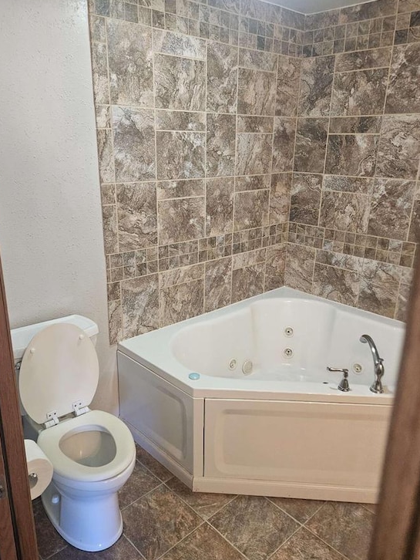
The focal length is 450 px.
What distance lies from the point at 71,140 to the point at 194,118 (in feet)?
2.51

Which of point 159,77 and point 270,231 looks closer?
point 159,77

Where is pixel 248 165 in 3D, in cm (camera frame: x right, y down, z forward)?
(25, -74, 293)

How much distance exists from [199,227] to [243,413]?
117 centimetres

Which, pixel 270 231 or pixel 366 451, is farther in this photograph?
pixel 270 231

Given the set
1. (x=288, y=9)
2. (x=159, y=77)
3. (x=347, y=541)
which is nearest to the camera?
(x=347, y=541)

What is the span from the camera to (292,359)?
124 inches

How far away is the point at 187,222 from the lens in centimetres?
269

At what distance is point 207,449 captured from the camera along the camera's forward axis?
218cm

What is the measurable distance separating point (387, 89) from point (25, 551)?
2774 millimetres

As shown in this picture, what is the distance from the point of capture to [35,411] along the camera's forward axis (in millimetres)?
2020

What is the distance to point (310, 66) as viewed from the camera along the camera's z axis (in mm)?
2986

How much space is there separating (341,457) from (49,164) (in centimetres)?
194

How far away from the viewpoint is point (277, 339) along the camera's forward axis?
3.16 metres

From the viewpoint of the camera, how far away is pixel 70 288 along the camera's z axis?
2.27m

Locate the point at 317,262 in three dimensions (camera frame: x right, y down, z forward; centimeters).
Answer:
(77, -12, 322)

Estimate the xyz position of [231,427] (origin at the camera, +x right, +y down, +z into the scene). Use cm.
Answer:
(10, 72, 217)

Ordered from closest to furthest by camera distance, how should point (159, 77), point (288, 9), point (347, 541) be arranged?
point (347, 541) < point (159, 77) < point (288, 9)

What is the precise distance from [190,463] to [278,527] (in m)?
0.51

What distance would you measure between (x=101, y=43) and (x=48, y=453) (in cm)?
184

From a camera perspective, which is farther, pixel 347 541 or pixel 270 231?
pixel 270 231

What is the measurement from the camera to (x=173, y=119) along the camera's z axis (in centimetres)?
247

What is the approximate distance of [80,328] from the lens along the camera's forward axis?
7.06 feet
